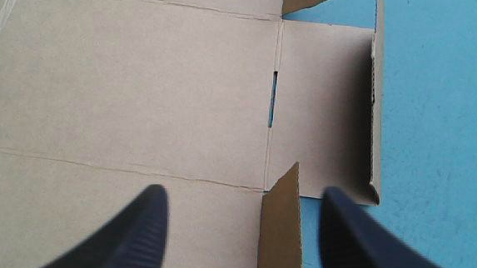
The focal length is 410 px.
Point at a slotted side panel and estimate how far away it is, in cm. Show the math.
Position in the image: (320, 109)
Edges: (319, 196), (334, 25)
Size in the image = √((334 - 319)² + (196 - 25)²) = 172 px
True size ≈ 18.1 cm
Depth = focal length · true size / size in the image = 410 · 18.1 / 172 = 43.1 cm
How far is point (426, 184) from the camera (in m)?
0.39
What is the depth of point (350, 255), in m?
0.09
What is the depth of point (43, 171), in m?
0.36
